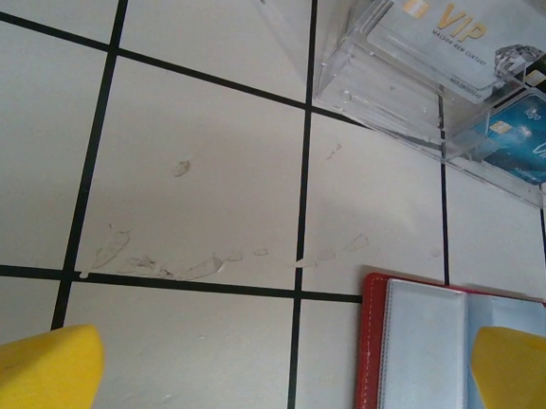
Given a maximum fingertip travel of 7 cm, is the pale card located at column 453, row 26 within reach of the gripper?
no
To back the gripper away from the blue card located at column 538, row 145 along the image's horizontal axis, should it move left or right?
left
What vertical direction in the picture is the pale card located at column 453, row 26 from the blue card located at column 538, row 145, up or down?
up
